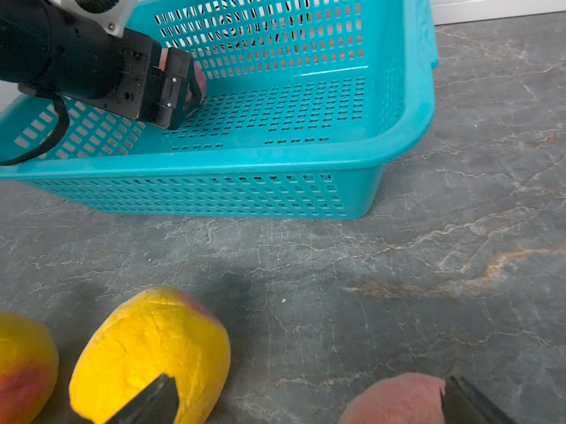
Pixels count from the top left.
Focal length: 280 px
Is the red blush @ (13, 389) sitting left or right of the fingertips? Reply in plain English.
It's left for the red blush @ (13, 389).
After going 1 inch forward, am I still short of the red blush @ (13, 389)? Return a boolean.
true
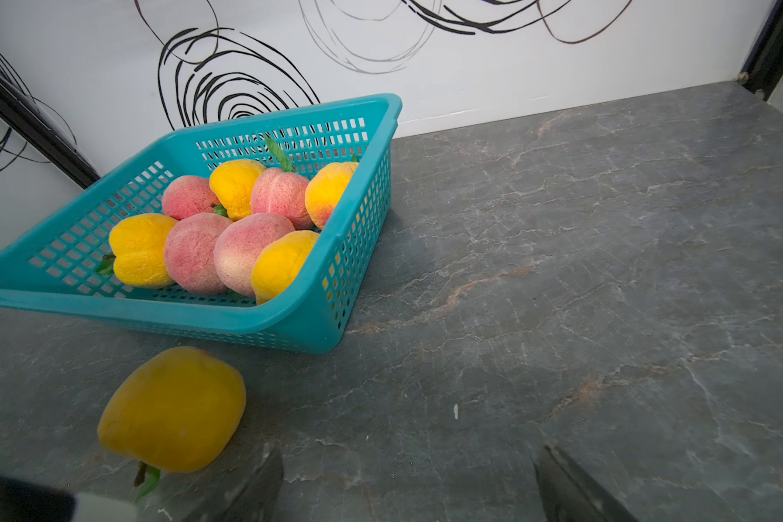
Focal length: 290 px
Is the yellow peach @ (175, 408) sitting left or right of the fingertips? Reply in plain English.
It's left for the yellow peach @ (175, 408).
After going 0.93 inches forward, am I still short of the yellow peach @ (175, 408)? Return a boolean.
true
